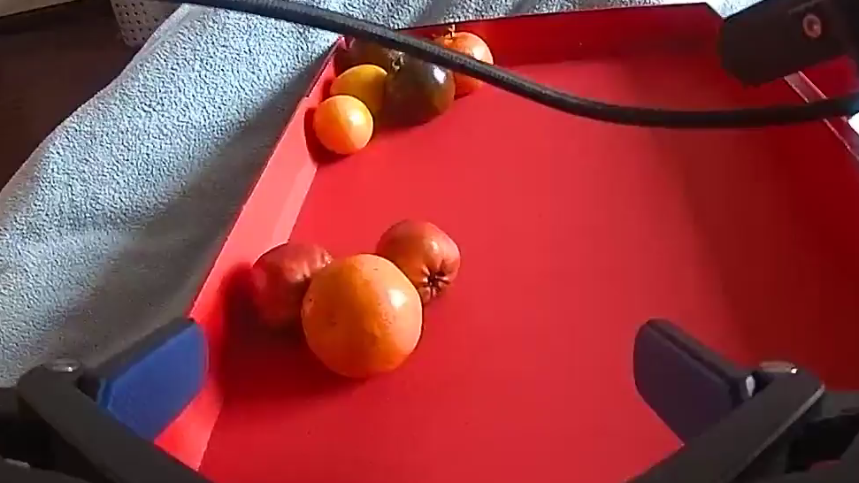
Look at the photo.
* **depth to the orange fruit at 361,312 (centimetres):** 20.8
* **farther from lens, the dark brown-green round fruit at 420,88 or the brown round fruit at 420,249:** dark brown-green round fruit
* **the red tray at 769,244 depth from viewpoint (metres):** 0.240
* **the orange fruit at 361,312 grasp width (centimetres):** 4.0
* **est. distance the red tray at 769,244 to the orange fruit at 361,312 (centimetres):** 16.2
